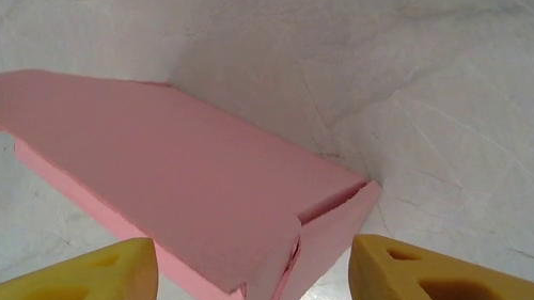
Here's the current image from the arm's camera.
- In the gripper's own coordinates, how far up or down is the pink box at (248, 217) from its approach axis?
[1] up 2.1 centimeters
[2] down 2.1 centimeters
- 2
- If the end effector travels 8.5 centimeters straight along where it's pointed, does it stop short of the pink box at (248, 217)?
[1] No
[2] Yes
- 1
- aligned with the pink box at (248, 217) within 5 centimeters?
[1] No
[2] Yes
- 2
